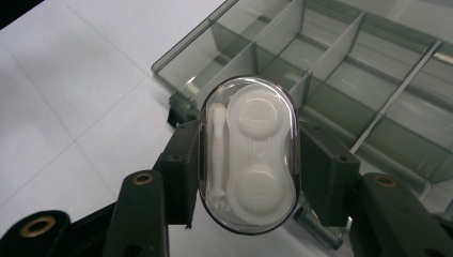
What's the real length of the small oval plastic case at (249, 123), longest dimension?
5.5 centimeters
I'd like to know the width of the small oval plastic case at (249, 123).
3.5 centimeters
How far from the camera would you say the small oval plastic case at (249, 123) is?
8.1 centimeters
